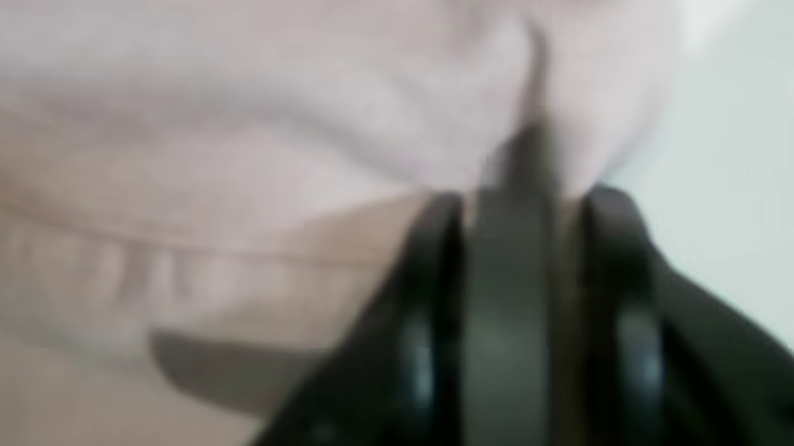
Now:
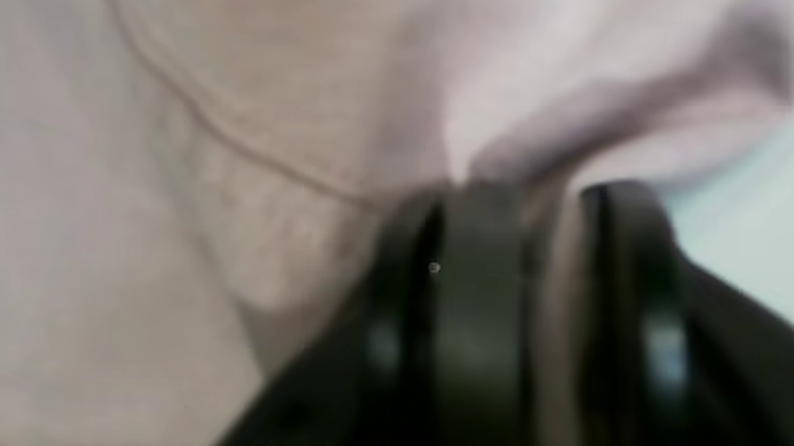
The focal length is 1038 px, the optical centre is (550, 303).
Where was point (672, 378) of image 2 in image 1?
on the gripper
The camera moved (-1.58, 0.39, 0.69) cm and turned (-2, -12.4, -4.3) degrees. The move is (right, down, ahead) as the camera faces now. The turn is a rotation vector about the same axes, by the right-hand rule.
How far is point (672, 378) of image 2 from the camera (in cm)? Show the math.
In image 1: it moves with the camera, so can't triangulate
Depth ≈ 9.2 cm
